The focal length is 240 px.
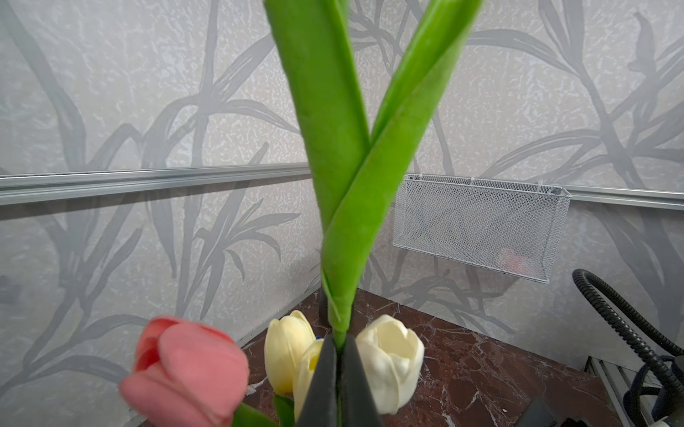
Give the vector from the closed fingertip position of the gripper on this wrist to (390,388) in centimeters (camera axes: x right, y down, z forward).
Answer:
(2.3, 2.1, 1.1)

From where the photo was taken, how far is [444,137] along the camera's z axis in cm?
65.5

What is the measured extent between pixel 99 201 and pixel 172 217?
104mm

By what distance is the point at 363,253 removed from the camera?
77 mm

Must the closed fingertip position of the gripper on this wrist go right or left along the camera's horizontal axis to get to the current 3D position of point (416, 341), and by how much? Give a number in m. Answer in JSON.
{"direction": "right", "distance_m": 0.036}

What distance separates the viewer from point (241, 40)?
509 millimetres

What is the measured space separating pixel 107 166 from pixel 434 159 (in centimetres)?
69.9

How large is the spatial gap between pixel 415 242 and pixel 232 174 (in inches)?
19.03

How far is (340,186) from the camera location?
7.0cm

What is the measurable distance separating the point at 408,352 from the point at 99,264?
481 mm

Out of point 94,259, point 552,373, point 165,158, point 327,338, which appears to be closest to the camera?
point 327,338

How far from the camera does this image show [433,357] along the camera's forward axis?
21.96 inches

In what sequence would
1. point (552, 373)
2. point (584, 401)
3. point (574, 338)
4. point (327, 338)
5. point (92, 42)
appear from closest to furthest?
1. point (327, 338)
2. point (92, 42)
3. point (584, 401)
4. point (552, 373)
5. point (574, 338)

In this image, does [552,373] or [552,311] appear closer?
[552,373]

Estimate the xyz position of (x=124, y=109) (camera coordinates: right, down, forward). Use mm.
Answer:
(-333, -150, 368)

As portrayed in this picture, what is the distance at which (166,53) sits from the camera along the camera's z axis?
15.84 inches

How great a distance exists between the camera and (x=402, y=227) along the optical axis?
0.69 m

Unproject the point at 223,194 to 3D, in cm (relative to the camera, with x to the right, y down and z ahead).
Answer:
(-25.7, -3.8, 52.7)

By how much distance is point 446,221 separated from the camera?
0.67 meters

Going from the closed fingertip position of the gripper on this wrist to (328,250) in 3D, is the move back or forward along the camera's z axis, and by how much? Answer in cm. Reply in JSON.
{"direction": "back", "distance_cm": 1.7}

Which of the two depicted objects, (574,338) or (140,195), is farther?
(574,338)

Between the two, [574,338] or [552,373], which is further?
[574,338]

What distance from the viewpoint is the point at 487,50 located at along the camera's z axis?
22.58 inches

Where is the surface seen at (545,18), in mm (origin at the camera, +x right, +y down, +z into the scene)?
(438, -388, 510)

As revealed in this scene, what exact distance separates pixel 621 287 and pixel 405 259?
1.562 feet

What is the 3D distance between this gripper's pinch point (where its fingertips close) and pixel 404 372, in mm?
34

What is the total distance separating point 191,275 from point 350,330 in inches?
15.56
